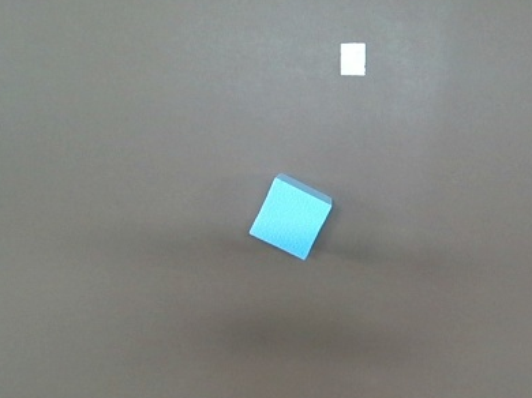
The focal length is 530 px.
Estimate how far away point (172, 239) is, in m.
0.561
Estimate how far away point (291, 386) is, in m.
0.603
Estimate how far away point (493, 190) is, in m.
0.549
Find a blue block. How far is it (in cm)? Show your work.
Pixel: (295, 210)
Endpoints: (276, 246), (306, 186)
Size in pixels = sqrt((306 - 276)^2 + (246 - 186)^2) = 67 px
Physical size ≈ 6.5 cm
Depth = focal length * physical size / size in pixels = 530 * 6.5 / 67 = 51.4 cm
